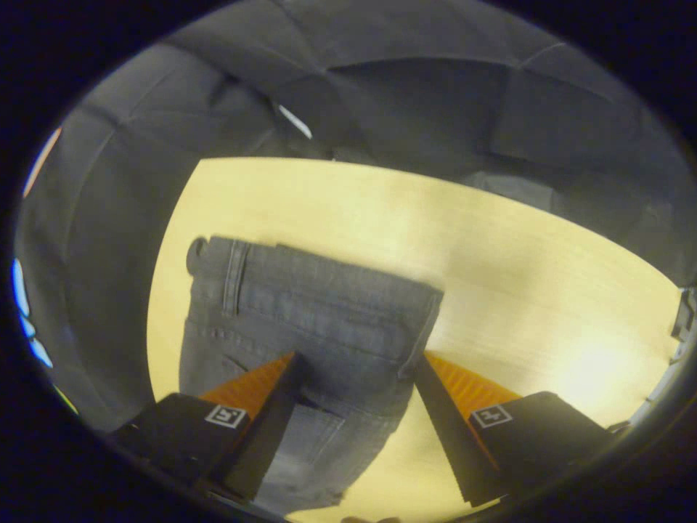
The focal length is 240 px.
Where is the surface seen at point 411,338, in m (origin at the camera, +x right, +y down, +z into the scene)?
(0.037, 0.052, 0.130)

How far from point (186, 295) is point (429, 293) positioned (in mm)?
259

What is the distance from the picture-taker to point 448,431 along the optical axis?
0.067 meters

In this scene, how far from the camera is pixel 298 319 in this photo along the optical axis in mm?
145

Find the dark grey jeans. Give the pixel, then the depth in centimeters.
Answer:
(303, 320), 14.4 centimeters

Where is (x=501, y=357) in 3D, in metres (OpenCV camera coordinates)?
(0.099, 0.071, 0.116)

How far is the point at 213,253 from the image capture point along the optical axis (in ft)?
0.526

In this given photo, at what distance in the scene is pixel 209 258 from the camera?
0.527ft

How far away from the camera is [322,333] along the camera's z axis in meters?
0.139

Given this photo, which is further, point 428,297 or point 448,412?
point 428,297

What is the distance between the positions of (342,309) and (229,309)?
3.34 inches

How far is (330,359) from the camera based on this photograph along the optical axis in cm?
13.5

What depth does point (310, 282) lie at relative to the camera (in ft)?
0.493

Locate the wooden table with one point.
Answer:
(514, 254)

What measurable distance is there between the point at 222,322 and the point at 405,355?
133 mm

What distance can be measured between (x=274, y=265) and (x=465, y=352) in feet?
0.475

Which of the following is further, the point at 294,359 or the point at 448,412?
the point at 294,359

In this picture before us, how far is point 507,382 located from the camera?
108 mm
